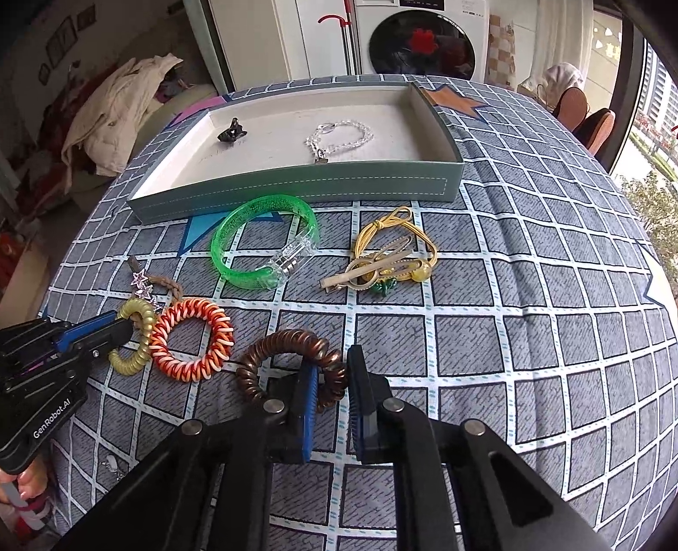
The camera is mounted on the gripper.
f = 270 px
camera range to pixel <458, 461> = 54 mm
camera range to pixel <549, 358> = 114 mm
camera range to pixel <291, 230> = 185 mm
camera range to pixel <531, 240> = 159 mm
camera range to pixel <439, 327> = 135 mm
